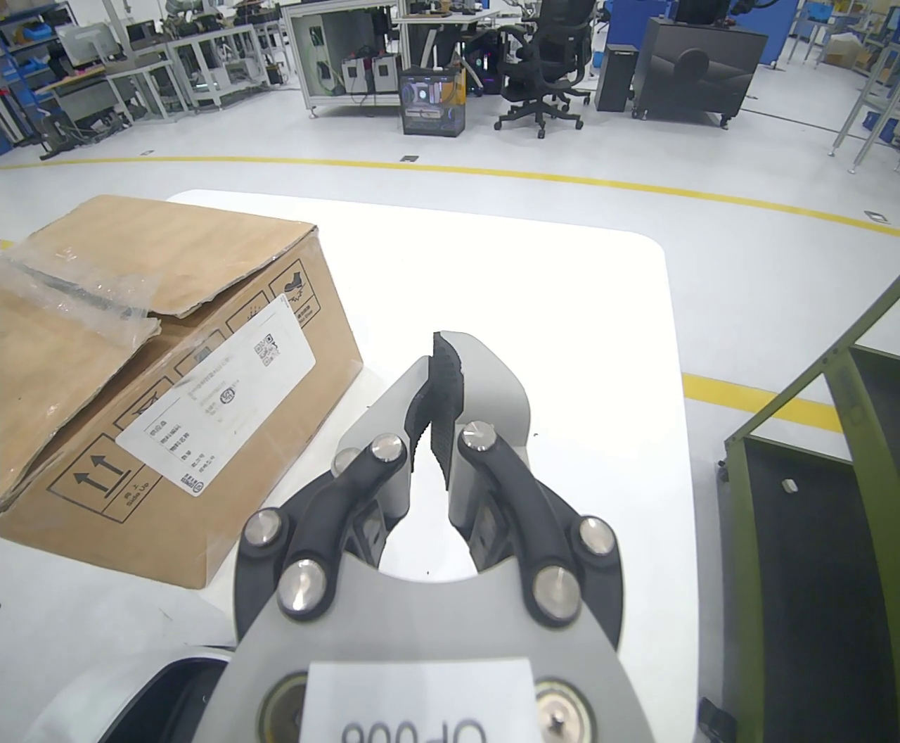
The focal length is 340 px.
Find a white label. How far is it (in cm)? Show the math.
Pixel: (188, 434)
Edge pixels: (155, 468), (298, 325)
Apparent size = √((298 − 155)² + (468 − 325)²) = 202 px
Physical size ≈ 12.7 cm
Depth = focal length × physical size ÷ apparent size = 340 × 12.7 ÷ 202 = 21.4 cm
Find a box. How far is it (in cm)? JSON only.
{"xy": [148, 429], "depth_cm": 18.1}
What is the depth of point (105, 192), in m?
2.46
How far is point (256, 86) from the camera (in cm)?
423.1
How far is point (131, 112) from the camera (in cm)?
386.1
